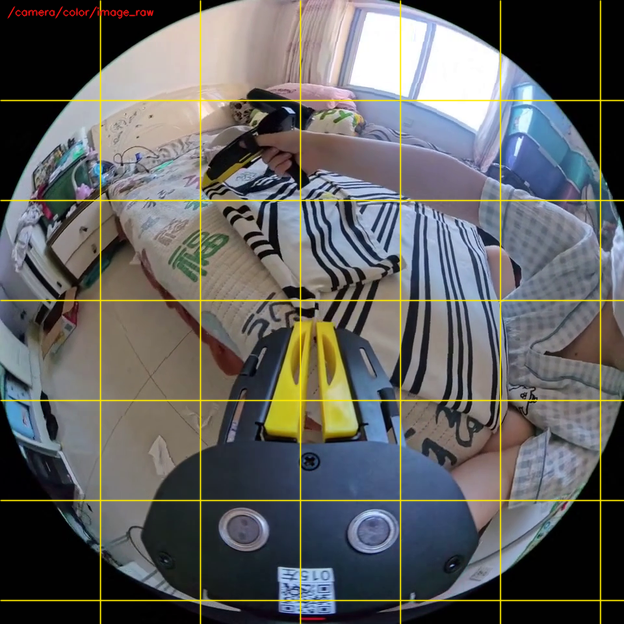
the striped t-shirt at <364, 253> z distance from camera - 26.4 centimetres
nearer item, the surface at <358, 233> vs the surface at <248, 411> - the surface at <248, 411>
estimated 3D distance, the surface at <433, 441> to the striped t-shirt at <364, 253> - 27.0 centimetres
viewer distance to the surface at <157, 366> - 56.1 centimetres
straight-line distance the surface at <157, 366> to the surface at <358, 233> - 84.3 centimetres
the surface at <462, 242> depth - 35.7 centimetres
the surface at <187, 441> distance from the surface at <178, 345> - 37.7 centimetres
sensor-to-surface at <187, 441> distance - 45.9 centimetres
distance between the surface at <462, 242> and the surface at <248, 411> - 55.1 centimetres
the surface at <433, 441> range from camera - 15.3 centimetres
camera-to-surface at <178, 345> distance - 61.5 centimetres
